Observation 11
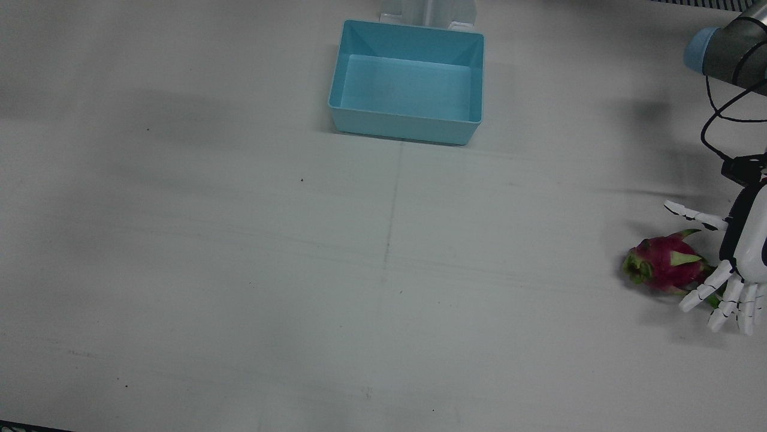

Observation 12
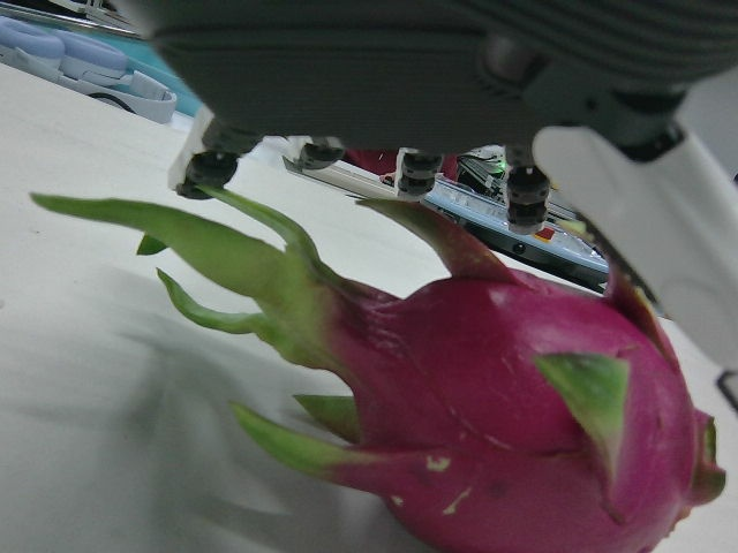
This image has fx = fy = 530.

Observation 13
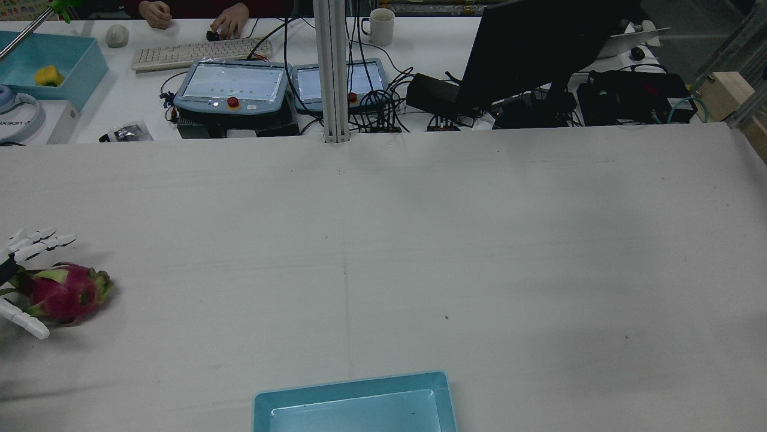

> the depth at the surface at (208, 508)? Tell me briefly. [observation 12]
Depth: 166 mm.
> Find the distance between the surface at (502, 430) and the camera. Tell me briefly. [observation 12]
Close to 139 mm.
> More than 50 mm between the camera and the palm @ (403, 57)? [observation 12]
Yep
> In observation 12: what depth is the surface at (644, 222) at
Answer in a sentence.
That's 83 mm.
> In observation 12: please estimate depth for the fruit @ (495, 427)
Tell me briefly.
Roughly 139 mm.
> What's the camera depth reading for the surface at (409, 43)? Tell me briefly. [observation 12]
Depth: 78 mm.
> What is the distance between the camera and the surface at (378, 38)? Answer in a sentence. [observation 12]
I'd estimate 78 mm.
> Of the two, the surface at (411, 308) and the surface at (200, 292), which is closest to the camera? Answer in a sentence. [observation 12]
The surface at (411, 308) is nearer.
